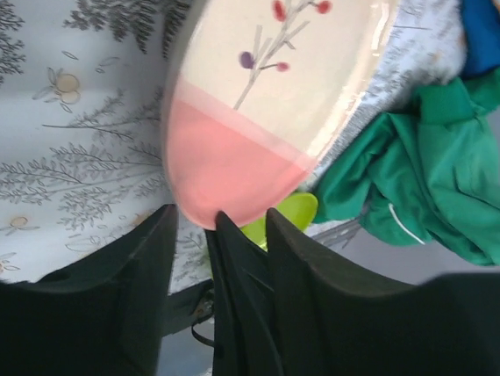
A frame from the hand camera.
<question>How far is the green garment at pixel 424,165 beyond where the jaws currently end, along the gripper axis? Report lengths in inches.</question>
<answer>6.1 inches</answer>
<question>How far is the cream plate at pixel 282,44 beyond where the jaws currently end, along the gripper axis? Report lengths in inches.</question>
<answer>3.4 inches</answer>
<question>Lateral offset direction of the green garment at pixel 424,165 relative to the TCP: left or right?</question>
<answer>right</answer>
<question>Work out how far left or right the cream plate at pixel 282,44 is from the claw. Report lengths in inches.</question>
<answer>1.3 inches right</answer>
